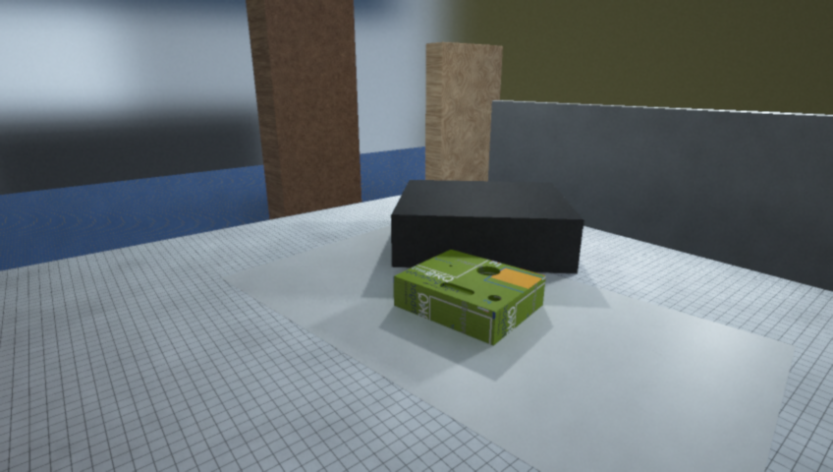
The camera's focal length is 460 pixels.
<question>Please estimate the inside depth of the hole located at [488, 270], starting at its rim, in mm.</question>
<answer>10</answer>
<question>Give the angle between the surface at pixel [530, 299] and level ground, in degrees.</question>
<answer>90</answer>
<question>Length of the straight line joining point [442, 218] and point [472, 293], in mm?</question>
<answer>138</answer>
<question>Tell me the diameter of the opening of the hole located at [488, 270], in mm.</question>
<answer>25</answer>
